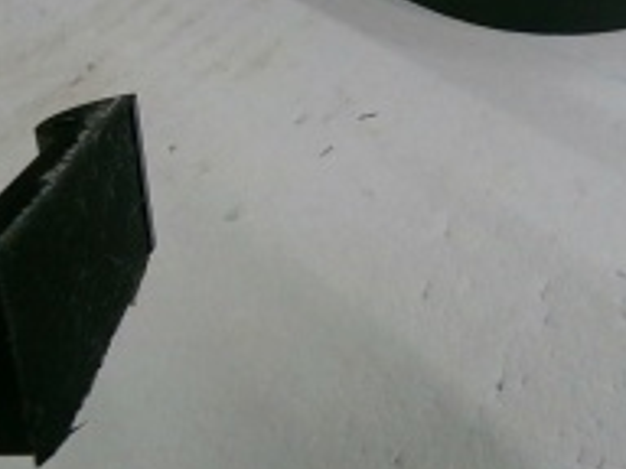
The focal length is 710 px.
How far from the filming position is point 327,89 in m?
0.214

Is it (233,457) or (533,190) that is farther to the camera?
(533,190)

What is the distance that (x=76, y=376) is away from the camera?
0.090 metres

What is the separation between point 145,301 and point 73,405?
87mm

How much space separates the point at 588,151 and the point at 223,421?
0.392ft

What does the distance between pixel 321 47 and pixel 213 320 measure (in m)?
0.101

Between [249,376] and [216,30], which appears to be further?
[216,30]

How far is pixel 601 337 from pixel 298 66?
0.120m

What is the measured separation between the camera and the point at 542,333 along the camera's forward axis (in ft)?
0.528

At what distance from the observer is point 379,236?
180 millimetres

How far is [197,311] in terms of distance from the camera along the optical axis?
17.2 cm

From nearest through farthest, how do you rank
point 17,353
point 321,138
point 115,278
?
point 17,353
point 115,278
point 321,138

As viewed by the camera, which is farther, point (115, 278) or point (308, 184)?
point (308, 184)

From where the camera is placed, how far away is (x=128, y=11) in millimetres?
244

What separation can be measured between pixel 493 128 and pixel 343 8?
0.073 meters

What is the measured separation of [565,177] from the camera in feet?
0.611

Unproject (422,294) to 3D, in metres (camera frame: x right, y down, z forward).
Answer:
(0.026, 0.014, 0.169)

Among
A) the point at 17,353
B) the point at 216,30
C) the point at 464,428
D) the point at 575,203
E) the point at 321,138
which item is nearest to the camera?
the point at 17,353

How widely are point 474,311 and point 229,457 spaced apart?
6.3 cm

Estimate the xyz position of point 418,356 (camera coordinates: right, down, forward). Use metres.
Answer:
(0.024, 0.027, 0.160)

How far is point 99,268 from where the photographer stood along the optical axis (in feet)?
0.320

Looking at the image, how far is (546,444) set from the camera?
14.7cm

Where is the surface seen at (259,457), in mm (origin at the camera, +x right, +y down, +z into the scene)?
(-11, 46, 151)
